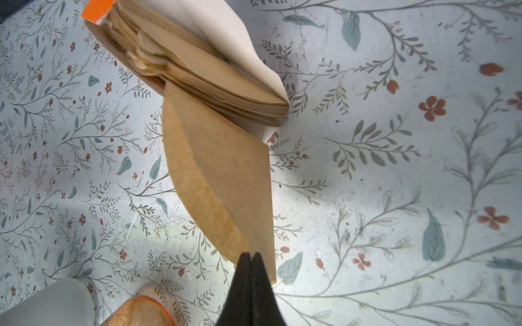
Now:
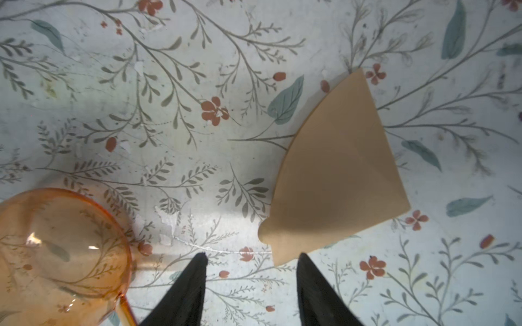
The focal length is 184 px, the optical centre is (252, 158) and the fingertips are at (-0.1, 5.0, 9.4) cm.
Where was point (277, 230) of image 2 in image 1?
out of view
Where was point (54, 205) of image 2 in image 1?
[146, 304]
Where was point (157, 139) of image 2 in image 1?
[206, 275]
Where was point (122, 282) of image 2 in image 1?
out of view
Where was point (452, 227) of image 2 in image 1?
out of view
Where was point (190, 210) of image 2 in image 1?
out of view
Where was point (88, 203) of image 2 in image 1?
[163, 310]
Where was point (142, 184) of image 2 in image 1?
[195, 304]
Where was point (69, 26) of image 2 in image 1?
[171, 202]
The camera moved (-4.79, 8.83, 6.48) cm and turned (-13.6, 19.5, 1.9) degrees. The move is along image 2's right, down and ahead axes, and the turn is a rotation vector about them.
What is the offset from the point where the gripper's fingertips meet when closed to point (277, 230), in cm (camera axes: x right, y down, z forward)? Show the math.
Match in image 1: out of view, so can't triangulate
Estimated depth ≈ 13.7 cm
Right of the camera ≈ 1.9 cm
Down from the camera ≈ 5.0 cm
From the fingertips = (right, down, depth) − fingertips = (1.9, 5.0, 13.7) − (-0.1, 5.0, 9.4) = (2.0, 0.0, 4.3) cm
If I closed now, would that point be between the fingertips? no
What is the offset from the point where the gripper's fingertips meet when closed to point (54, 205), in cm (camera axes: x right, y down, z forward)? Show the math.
Match in image 1: (146, 304)
Lens distortion: small, but non-square pixels can throw off triangulation
Estimated depth ≈ 13.5 cm
Right of the camera ≈ -14.6 cm
Down from the camera ≈ 3.2 cm
From the fingertips = (right, down, depth) − fingertips = (-14.6, 3.2, 13.5) − (-0.1, 5.0, 9.4) = (-14.5, -1.8, 4.1) cm
If I closed now, would that point be between the fingertips? no
